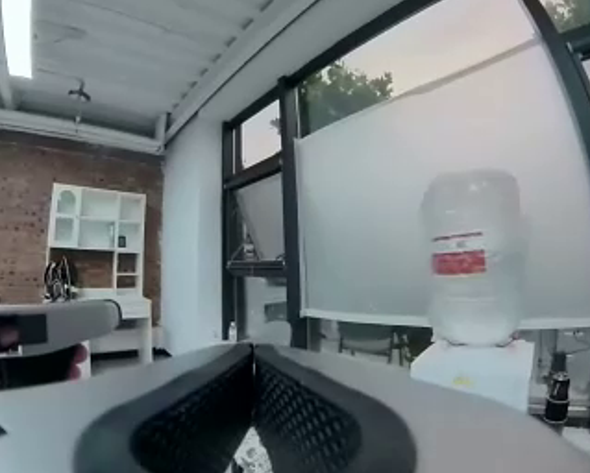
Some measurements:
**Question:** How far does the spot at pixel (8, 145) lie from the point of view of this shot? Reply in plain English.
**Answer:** The depth is 6 ft.

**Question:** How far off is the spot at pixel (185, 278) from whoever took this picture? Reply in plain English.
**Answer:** Looks like 8 ft.

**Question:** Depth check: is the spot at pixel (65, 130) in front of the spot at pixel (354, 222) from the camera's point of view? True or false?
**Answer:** False.

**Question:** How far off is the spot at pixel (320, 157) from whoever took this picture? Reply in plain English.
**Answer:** Close to 6 ft.

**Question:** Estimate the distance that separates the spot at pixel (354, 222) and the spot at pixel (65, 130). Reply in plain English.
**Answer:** ~10 ft

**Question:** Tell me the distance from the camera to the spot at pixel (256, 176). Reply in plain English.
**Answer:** Maybe 7 ft.

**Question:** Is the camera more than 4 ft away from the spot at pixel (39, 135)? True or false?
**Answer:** True.

